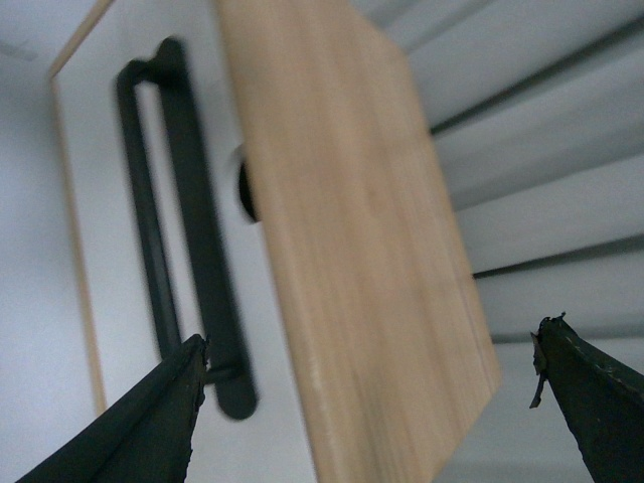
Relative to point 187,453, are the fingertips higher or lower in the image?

higher

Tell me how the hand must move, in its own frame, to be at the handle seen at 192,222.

left: 0.074 m, then down: 0.022 m, then forward: 0.106 m

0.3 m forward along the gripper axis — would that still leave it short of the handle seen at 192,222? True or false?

false

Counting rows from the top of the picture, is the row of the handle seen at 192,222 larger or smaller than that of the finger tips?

smaller

